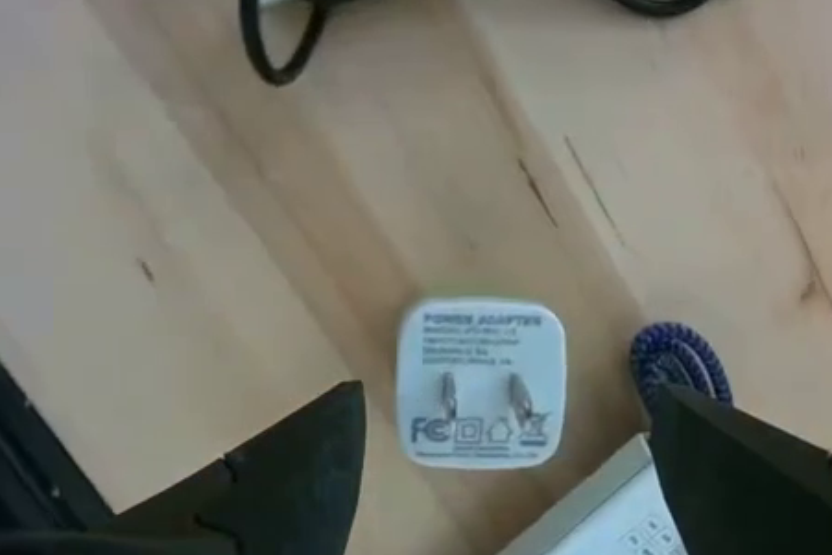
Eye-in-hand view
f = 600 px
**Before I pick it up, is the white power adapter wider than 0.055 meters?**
No.

